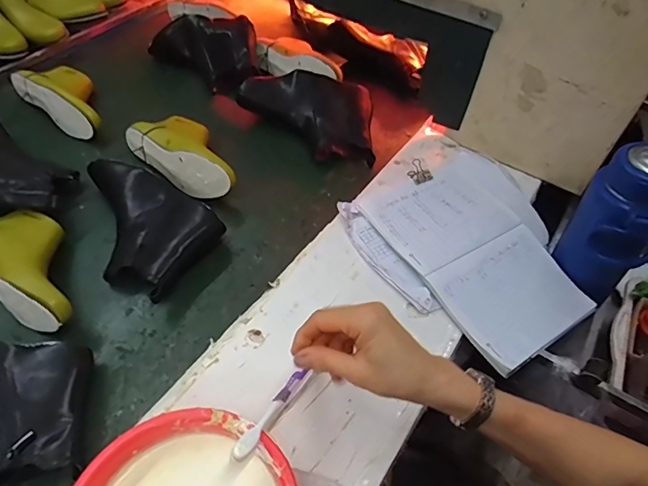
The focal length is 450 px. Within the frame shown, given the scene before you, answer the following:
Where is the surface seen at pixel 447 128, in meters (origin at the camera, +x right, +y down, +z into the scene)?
(0.221, -0.206, 0.795)

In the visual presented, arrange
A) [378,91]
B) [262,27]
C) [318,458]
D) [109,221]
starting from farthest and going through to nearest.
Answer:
[262,27] → [378,91] → [109,221] → [318,458]

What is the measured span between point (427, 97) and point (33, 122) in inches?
28.64

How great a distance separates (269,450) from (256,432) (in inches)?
0.79

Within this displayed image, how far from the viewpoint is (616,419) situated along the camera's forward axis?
602 millimetres

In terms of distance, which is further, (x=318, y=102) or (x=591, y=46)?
(x=318, y=102)

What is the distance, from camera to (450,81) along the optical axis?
739 mm

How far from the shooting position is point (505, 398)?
39.2 centimetres

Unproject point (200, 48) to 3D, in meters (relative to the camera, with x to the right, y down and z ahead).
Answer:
(-0.252, -0.400, 0.928)

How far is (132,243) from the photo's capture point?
0.624m

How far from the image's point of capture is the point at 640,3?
0.503 meters

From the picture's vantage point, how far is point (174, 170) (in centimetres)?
72.5

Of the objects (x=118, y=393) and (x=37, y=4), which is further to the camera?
(x=37, y=4)

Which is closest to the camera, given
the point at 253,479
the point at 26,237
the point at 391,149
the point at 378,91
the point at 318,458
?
the point at 253,479

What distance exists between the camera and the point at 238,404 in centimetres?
48.7

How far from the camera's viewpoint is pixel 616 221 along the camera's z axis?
21.43 inches

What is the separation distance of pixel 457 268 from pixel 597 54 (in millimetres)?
328

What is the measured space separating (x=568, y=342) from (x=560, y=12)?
0.482 m

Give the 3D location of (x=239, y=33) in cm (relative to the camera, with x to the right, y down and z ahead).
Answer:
(-16.9, -42.3, 91.1)

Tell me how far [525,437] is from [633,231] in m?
0.313

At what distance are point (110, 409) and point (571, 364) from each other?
0.556 metres

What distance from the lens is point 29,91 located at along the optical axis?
833 millimetres

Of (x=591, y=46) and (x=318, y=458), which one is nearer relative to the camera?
(x=318, y=458)
